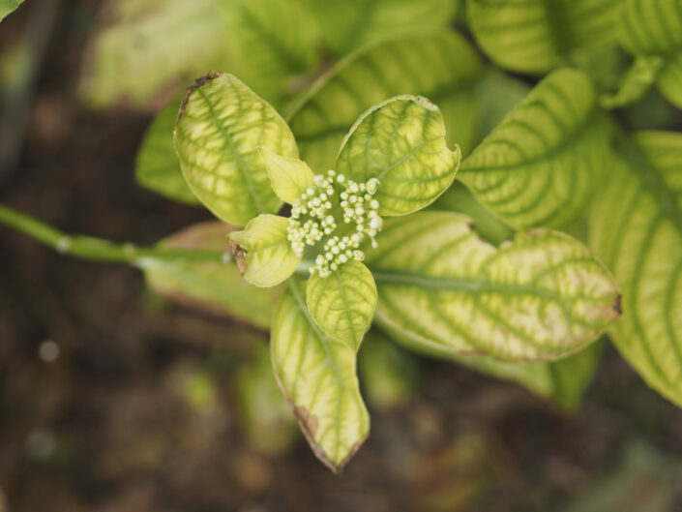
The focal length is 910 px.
length of the green leaf located at 489,288:
8.3 centimeters
object width the flower bud cluster located at 325,224:
3.1 centimeters
required jaw opening for the curled leaf located at 400,154:
3.3 centimeters
object width the green leaf located at 489,288:
3.7 centimeters
